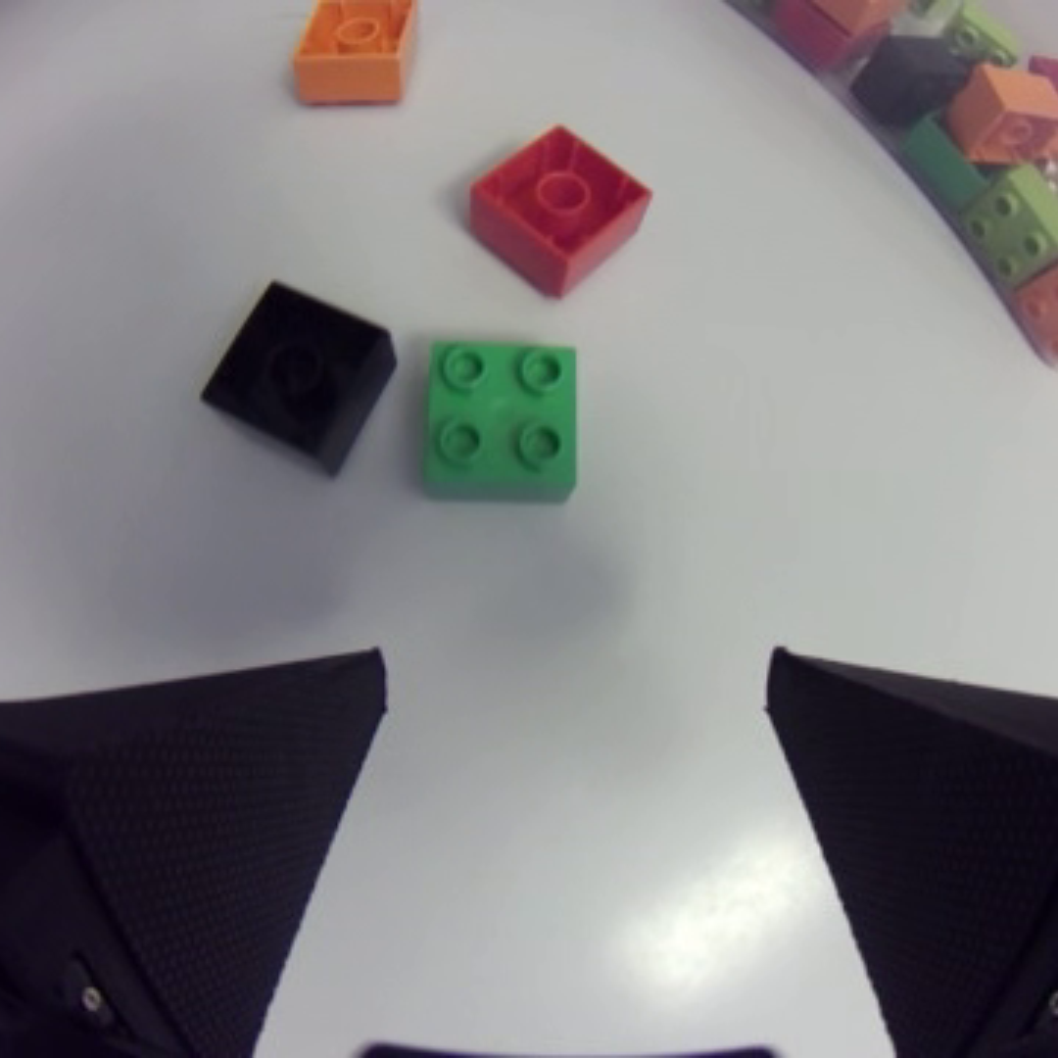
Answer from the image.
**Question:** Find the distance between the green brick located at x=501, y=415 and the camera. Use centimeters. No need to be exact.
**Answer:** 14 cm

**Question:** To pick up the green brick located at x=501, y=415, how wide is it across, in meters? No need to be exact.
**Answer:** 0.03 m

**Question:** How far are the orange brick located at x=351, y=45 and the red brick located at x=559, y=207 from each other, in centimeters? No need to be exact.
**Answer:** 8 cm

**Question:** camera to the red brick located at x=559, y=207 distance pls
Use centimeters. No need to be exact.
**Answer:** 16 cm

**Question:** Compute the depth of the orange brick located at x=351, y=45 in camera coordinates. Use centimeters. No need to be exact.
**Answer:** 15 cm

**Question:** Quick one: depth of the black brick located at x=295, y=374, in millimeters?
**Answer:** 131 mm

